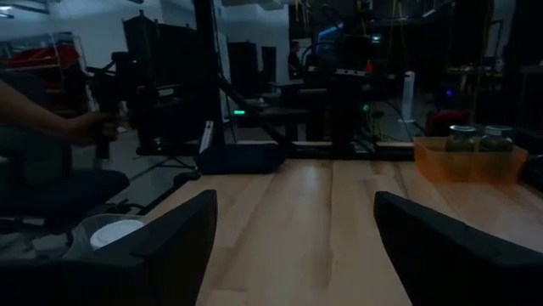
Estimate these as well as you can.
- If I'm looking through this camera, how far away is the spot at (x=36, y=38)?
- 4.19 meters.
- which one closer to camera, the spot at (x=260, y=57) or the spot at (x=66, y=158)?
- The spot at (x=66, y=158).
- depth from camera for the spot at (x=381, y=167)
- 0.68 meters.
